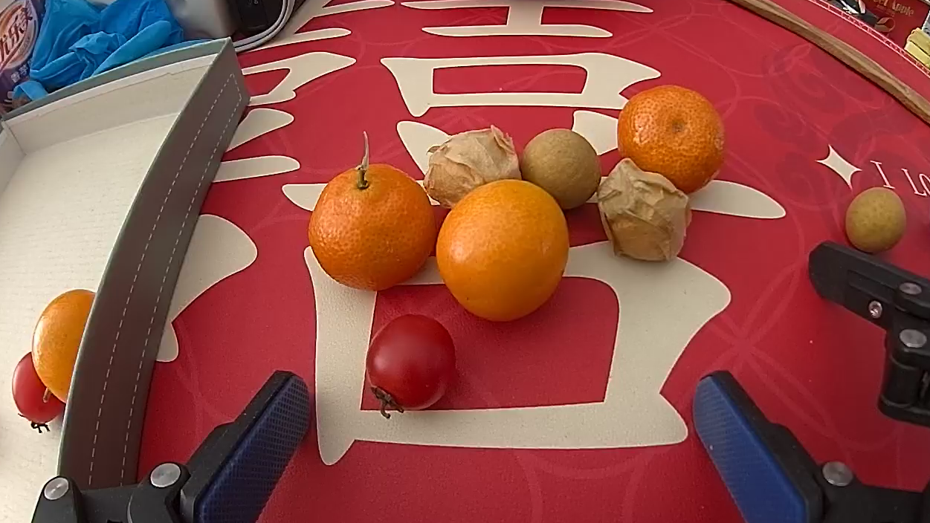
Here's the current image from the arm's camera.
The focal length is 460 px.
To grab the brown round fruit at <558, 160> from the side while staying clear of the cherry tomato at <409, 355>, approach from its right or left side, camera's view?
right

If the brown round fruit at <558, 160> were pushed toward the left edge of the photo, would it get horizontally farther from the cherry tomato at <409, 355>?
no

